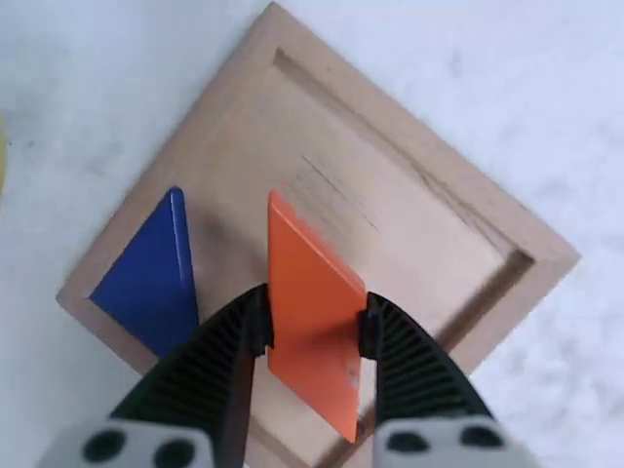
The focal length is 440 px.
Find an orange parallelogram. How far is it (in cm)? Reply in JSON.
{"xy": [301, 263], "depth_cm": 11.2}
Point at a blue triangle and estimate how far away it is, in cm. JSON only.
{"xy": [147, 273], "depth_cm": 14.5}
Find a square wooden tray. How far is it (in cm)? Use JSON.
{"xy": [429, 153], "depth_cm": 13.4}
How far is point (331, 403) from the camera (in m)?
0.13
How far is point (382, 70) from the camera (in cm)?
13.2
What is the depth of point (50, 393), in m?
0.15
